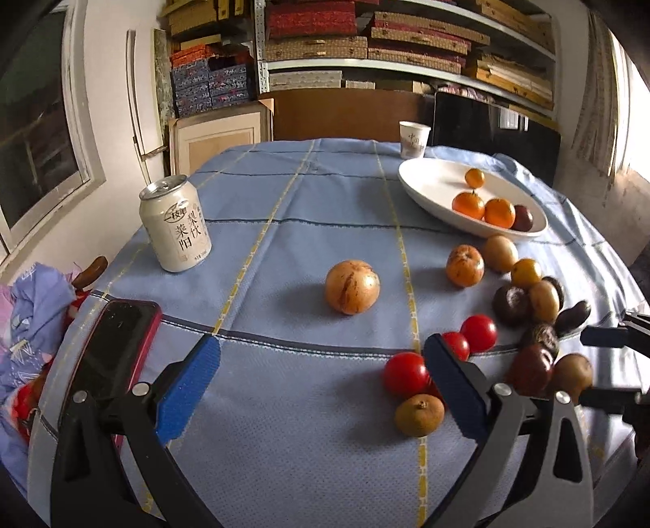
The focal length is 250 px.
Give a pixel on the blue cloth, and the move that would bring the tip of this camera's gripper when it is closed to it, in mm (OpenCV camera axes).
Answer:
[284, 227], offset (-45, -83, 167)

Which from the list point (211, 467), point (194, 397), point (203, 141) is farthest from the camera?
point (203, 141)

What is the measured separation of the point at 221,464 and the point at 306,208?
0.302 meters

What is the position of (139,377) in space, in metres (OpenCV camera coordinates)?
(-0.146, 0.088, 0.147)

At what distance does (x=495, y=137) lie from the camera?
101.7cm

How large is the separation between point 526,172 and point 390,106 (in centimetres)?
87.8

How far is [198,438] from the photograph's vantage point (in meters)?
0.120

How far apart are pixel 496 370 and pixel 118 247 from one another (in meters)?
1.473

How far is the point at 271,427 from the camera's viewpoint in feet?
0.430

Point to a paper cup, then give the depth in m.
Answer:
(413, 139), 0.474 m

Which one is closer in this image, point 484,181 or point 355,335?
point 355,335

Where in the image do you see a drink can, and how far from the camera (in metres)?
(176, 229), 0.208 metres

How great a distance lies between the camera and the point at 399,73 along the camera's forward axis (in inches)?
41.75

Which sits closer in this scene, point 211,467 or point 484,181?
point 211,467

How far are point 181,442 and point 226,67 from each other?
172.6cm

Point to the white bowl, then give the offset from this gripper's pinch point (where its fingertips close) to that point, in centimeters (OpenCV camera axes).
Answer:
(426,183), offset (17.8, -17.8, 25.1)

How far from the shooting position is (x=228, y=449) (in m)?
0.117

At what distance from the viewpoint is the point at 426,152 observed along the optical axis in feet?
1.814

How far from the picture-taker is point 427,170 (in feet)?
1.305

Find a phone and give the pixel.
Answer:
(112, 348)

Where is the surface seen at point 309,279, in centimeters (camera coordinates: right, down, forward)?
(-1.1, 1.1, 23.1)

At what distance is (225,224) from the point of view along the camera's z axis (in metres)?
0.309

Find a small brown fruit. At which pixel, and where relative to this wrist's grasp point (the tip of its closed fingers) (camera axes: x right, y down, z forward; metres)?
(419,414), offset (0.055, 0.046, -0.017)
